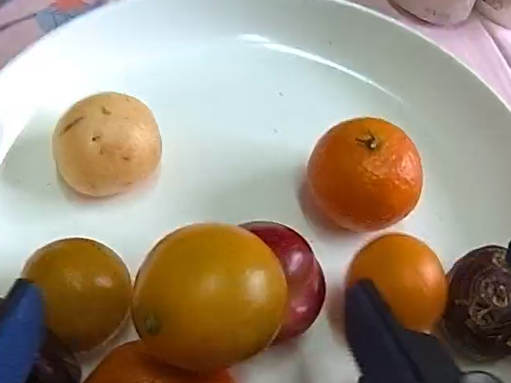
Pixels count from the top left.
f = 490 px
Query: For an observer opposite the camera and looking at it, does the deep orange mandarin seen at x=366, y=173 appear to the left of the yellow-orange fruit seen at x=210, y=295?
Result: yes
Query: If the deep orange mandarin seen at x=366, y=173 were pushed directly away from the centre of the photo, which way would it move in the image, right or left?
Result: right
